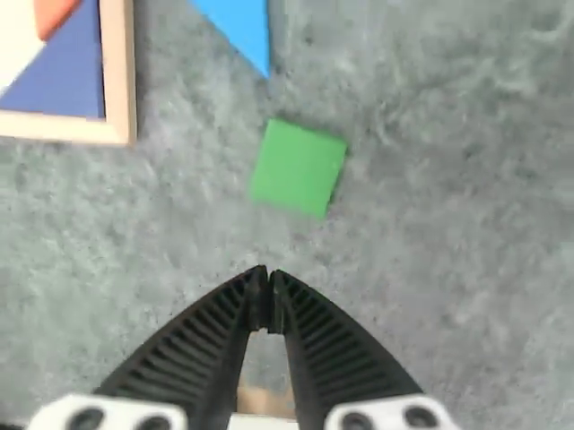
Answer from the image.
Question: I'd like the distance from the camera to point 141,80.
a) 0.660 metres b) 0.338 metres c) 0.173 metres d) 0.089 metres
Answer: c

Question: Which has the larger depth value, point 152,52 or point 367,354?
a) point 367,354 b) point 152,52
Answer: b

Question: What is the distance between the camera and point 293,236?
a) 0.094 metres b) 0.045 metres c) 0.022 metres d) 0.193 metres
Answer: d

